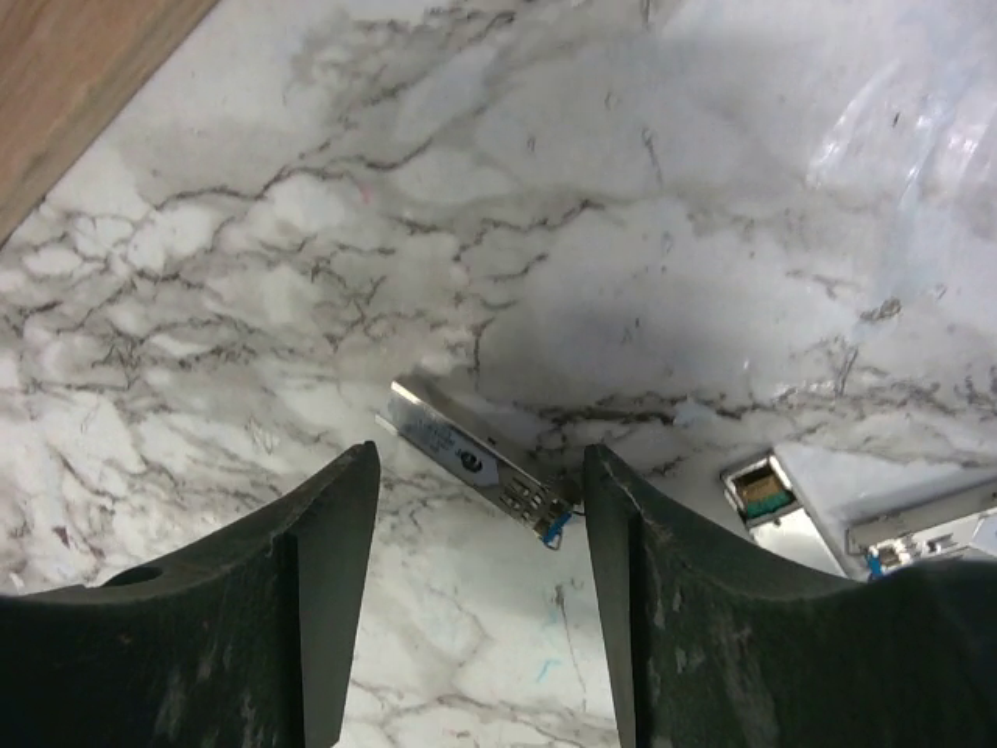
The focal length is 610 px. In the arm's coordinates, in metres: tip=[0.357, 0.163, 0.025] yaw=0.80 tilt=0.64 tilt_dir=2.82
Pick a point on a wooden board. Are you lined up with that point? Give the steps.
Wooden board: at (78, 58)
Spot straight below the gripper: (489, 446)
Error right in the picture ≈ -0.097 m
Error up in the picture ≈ 0.095 m
Picture right, in the arm's axes = (cos(yaw), sin(yaw)) = (cos(0.80), sin(0.80)) = (0.697, 0.717)
Picture up, in the arm's axes = (-sin(yaw), cos(yaw)) = (-0.717, 0.697)
Move = error right * picture right + error up * picture up = -0.097 * (0.697, 0.717) + 0.095 * (-0.717, 0.697) = (-0.136, -0.003) m
Goal = tip + move = (0.357, 0.163) + (-0.136, -0.003) = (0.221, 0.160) m
Distance to move = sqrt((-0.136)^2 + (-0.003)^2) = 0.136 m
Lined up (within 0.02 m)? 0.136 >= 0.02, so no
